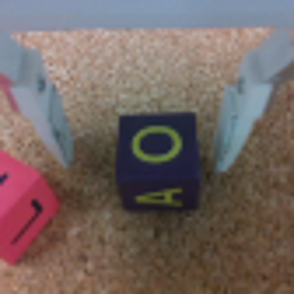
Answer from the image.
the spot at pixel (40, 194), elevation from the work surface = 23mm.
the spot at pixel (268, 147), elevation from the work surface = 0mm.
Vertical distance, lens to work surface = 164mm.
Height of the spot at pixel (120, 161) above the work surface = 33mm.
